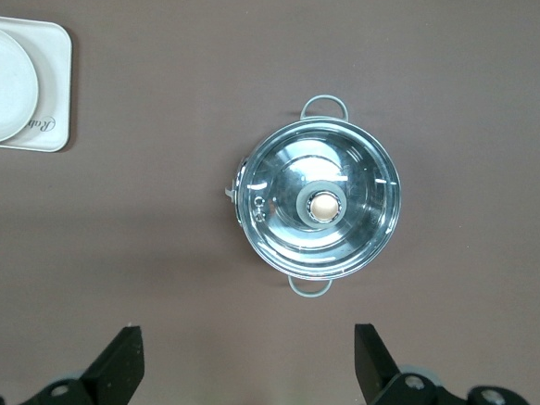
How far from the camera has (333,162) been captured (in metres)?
0.61

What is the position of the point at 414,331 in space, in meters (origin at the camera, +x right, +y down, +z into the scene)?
(0.281, 0.251, 0.692)

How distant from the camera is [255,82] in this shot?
0.63 m

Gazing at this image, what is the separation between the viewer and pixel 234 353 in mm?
698

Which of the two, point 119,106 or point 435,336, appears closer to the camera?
point 119,106

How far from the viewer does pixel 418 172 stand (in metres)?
0.65

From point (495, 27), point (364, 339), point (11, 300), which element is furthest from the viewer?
point (11, 300)

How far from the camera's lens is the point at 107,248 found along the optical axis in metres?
0.67

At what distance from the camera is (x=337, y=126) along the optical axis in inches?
20.68

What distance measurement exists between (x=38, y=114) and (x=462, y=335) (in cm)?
89.7

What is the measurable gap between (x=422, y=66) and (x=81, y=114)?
24.29 inches

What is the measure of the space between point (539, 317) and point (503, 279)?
109 mm

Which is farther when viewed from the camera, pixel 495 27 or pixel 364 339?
pixel 495 27

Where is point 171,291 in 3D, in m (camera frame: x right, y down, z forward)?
(-0.187, 0.169, 0.682)

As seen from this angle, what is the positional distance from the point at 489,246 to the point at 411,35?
16.30 inches

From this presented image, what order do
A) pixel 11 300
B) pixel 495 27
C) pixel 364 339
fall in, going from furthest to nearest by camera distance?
1. pixel 11 300
2. pixel 495 27
3. pixel 364 339

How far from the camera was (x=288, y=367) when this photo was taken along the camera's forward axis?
702 mm

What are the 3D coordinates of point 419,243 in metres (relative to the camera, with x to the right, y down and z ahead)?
(0.280, 0.077, 0.670)

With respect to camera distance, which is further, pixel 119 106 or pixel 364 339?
pixel 119 106

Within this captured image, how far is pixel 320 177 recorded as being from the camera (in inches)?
24.30

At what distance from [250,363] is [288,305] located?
141 millimetres

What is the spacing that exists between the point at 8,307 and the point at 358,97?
0.77 metres

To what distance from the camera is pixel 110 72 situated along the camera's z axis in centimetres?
63.2
